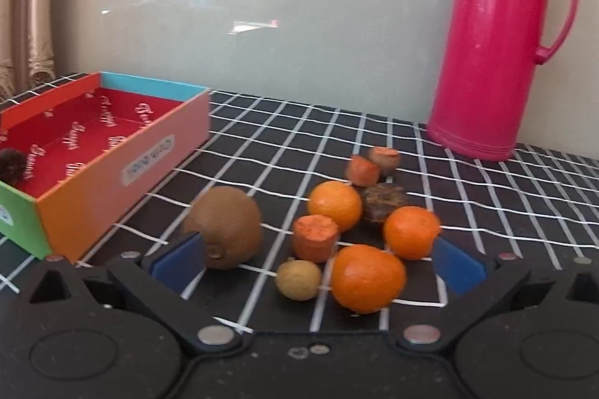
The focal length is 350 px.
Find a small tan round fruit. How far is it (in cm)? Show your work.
Location: (298, 279)
Edges: (276, 275), (319, 284)
Apparent span = √((319 − 276)² + (284 − 275)²) = 44 px
True span ≈ 2.5 cm
Depth = focal length × true span / apparent span = 350 × 2.5 / 44 = 19.9 cm
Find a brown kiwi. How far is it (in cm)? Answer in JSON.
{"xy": [225, 215], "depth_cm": 19.5}
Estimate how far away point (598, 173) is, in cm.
42.3
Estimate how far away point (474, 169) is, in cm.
38.6
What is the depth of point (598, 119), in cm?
47.0
